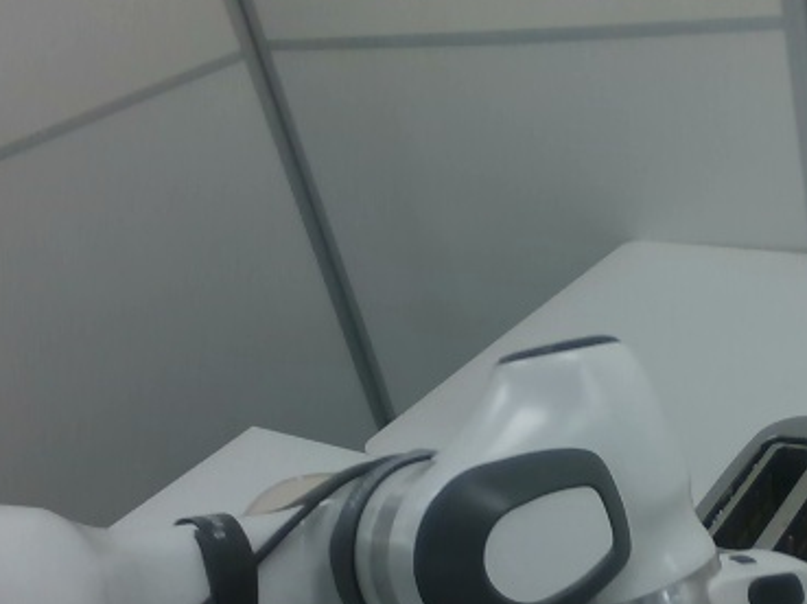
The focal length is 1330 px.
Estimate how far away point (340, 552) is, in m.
0.663
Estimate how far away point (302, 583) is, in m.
0.680
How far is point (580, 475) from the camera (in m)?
0.629
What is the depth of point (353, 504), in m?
0.669
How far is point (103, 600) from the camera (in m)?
0.521
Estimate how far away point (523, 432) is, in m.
0.634
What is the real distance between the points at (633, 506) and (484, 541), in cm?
9.3
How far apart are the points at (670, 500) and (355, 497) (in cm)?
15.9
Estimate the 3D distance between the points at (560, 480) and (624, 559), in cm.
6.0
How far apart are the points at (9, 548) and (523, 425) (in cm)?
23.9
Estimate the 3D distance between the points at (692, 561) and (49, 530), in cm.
31.0
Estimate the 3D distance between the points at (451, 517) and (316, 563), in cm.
11.4
